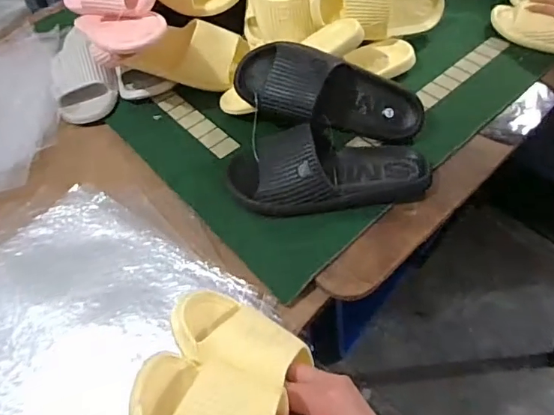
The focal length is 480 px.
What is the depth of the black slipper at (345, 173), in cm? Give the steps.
Edges: (227, 181), (424, 157)
True size across the view ≈ 27.2 cm
Size in pixels = √((424 - 227)² + (181 - 157)²) = 198 px
Depth = focal length × true size / size in pixels = 480 × 27.2 / 198 = 65.9 cm
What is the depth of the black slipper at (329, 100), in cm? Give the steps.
Edges: (235, 71), (425, 111)
True size across the view ≈ 28.7 cm
Size in pixels = √((425 - 235)² + (111 - 71)²) = 194 px
Depth = focal length × true size / size in pixels = 480 × 28.7 / 194 = 71.0 cm
